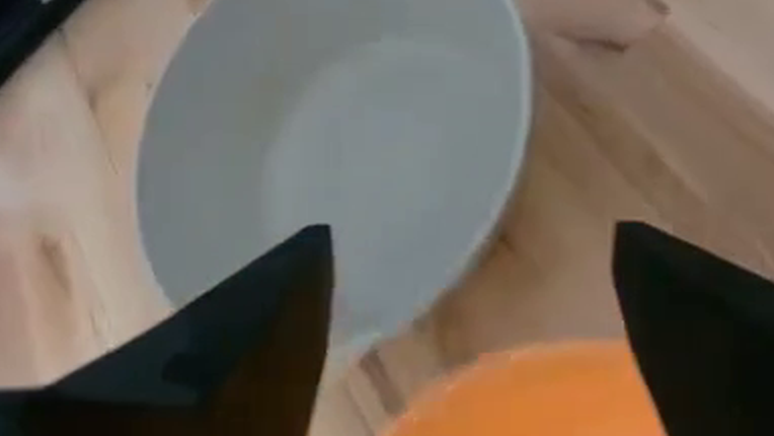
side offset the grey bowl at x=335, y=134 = Left 5.0 cm
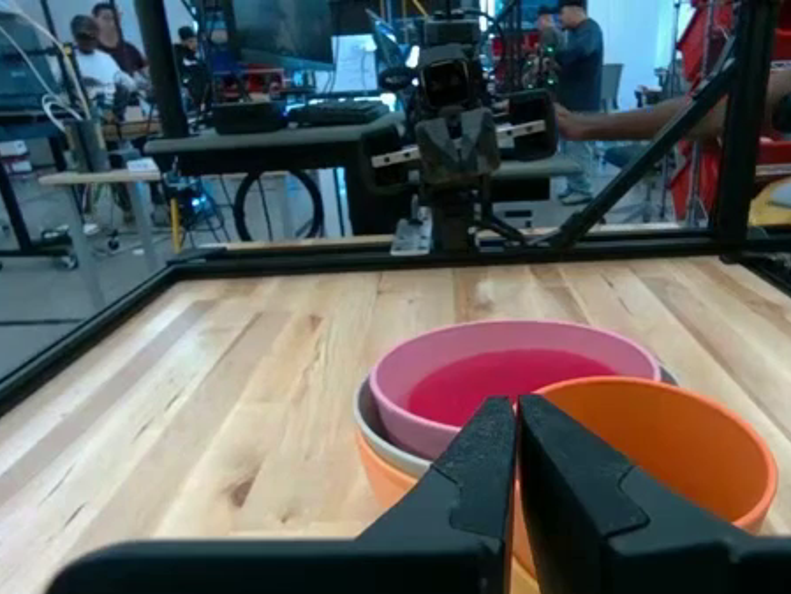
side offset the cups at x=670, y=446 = Right 5.9 cm
